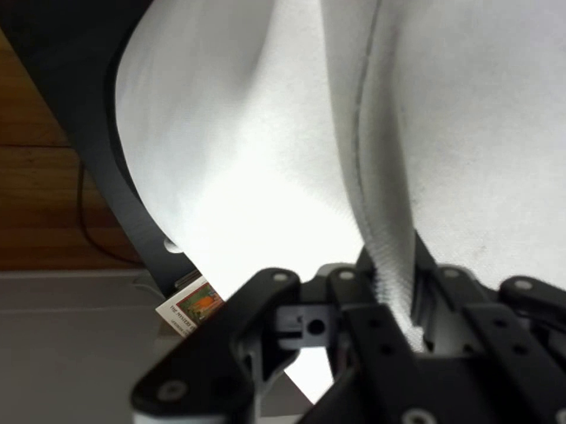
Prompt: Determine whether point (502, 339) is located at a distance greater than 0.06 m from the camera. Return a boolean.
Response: true

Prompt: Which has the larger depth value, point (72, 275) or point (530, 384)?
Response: point (72, 275)

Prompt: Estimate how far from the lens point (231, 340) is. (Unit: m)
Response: 0.098

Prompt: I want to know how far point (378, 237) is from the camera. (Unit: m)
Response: 0.141

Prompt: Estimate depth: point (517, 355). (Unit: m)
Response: 0.084

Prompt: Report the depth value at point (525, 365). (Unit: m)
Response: 0.080

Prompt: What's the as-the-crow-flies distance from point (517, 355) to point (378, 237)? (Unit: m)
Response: 0.062

